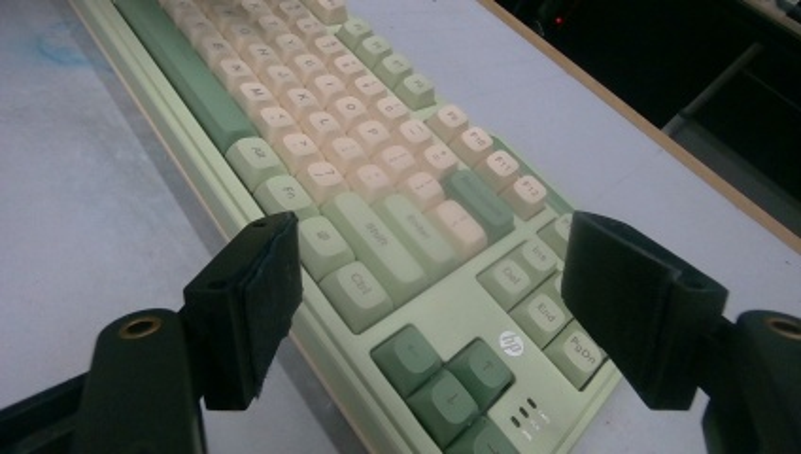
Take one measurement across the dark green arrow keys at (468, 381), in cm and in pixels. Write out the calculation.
Actual span ≈ 3.5 cm
Endpoints: (417, 419), (498, 359)
Apparent span = √((498 - 417)² + (419 - 359)²) = 101 px
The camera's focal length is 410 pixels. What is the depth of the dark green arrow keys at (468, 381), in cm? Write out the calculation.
Depth = focal length · actual span / apparent span = 410 · 3.5 / 101 = 14.2 cm
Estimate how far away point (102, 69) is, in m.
0.206
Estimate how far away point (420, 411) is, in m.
0.128
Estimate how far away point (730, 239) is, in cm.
31.9
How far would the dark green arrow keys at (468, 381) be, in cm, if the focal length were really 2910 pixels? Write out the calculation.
Depth = focal length · actual span / apparent span = 2910 · 3.5 / 101 = 100.8 cm
